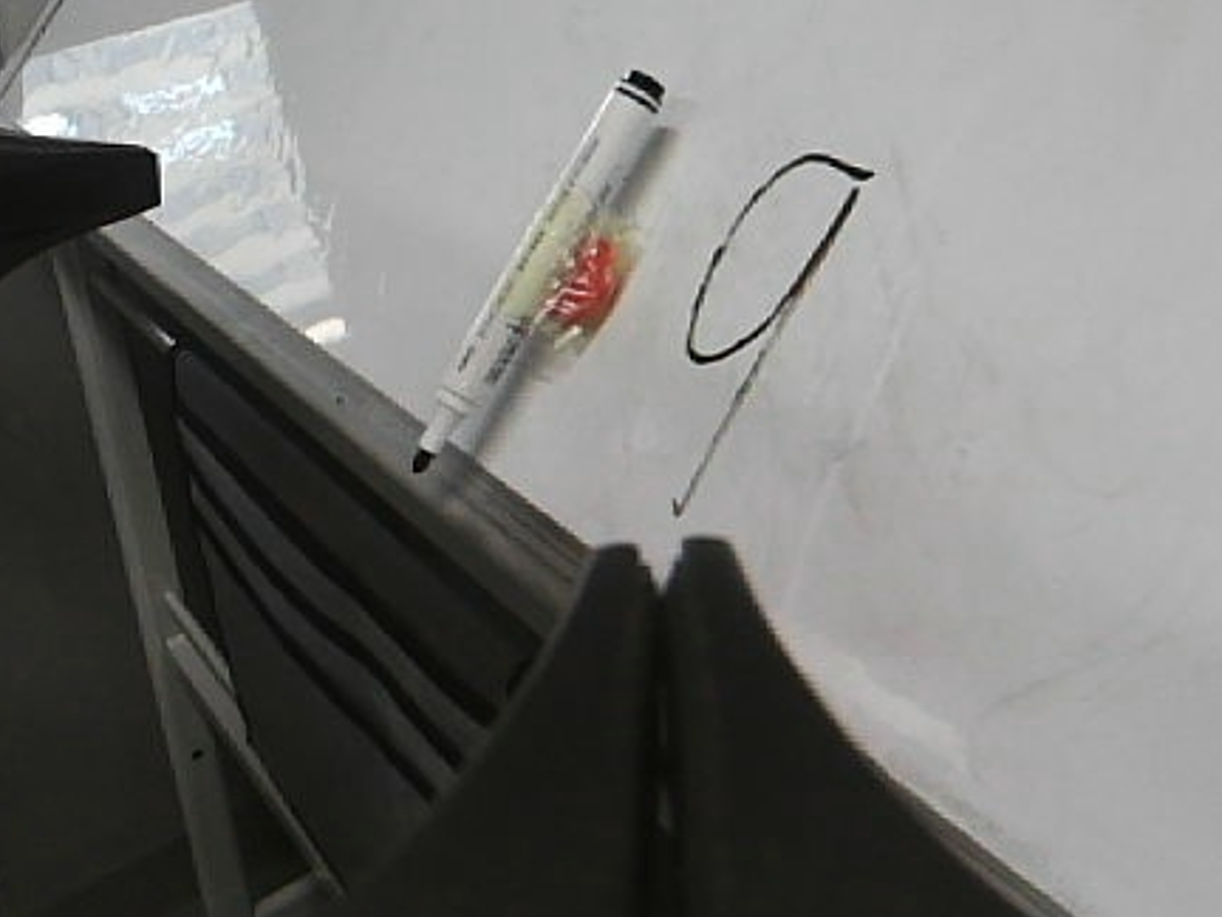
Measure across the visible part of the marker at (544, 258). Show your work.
Actual size ≈ 13.8 cm
Endpoints: (416, 472), (653, 80)
Size in pixels = sqrt((653 - 416)^2 + (472 - 80)^2) = 458 px
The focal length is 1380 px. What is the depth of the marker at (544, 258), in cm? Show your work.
Distance = focal length * actual size / size in pixels = 1380 * 13.8 / 458 = 41.6 cm
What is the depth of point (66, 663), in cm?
119.7
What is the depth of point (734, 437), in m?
0.363
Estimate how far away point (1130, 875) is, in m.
0.260
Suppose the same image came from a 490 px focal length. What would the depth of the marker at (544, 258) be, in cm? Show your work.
Distance = focal length * actual size / size in pixels = 490 * 13.8 / 458 = 14.8 cm
